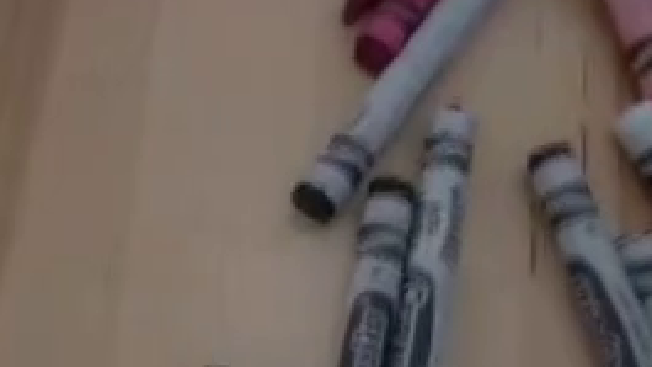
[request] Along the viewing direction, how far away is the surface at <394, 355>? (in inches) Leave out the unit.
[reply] 5.0
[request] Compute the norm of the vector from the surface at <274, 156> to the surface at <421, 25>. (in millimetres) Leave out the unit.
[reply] 38
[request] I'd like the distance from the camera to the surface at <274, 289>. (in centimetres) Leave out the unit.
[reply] 13.6
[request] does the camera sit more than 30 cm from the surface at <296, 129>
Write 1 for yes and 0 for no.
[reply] 0
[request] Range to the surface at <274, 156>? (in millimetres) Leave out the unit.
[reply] 147
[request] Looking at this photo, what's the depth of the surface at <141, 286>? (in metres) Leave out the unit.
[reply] 0.134
